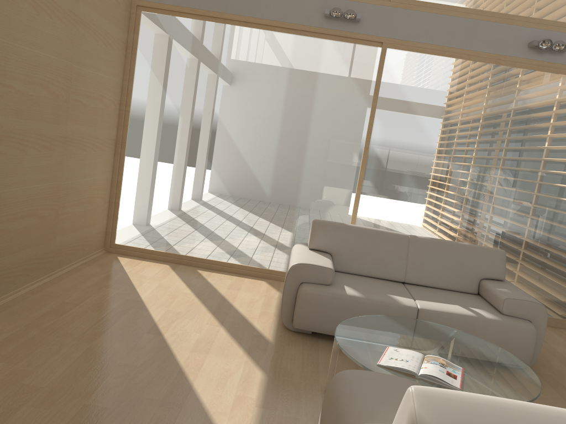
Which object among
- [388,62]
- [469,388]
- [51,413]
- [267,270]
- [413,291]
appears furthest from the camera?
[267,270]

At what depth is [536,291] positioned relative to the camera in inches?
206

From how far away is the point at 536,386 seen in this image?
271 cm

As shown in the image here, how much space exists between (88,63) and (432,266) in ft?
11.6

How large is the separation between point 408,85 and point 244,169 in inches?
75.2

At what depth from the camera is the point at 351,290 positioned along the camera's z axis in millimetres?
3851

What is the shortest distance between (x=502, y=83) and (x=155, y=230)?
3.96 m

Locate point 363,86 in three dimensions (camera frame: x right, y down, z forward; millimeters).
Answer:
(834, -1305, 5085)

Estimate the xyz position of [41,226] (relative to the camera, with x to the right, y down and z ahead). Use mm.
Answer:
(-1975, 115, 4012)

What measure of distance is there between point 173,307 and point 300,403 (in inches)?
63.7

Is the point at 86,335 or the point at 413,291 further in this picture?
the point at 413,291

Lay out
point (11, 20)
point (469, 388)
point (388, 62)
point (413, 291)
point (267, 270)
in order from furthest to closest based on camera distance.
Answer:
point (267, 270), point (388, 62), point (413, 291), point (11, 20), point (469, 388)

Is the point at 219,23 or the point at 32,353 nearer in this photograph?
the point at 32,353

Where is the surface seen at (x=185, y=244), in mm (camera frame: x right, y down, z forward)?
(-1074, 356, 5399)

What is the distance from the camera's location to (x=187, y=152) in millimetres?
5268

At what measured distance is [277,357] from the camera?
3.42 m

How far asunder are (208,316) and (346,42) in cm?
307

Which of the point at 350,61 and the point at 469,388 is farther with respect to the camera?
the point at 350,61

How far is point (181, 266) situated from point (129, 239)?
0.68 meters

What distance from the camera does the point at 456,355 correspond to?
9.76ft

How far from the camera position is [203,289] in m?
4.65

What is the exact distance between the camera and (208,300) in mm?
4380

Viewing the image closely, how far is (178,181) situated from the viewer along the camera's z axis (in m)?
5.31
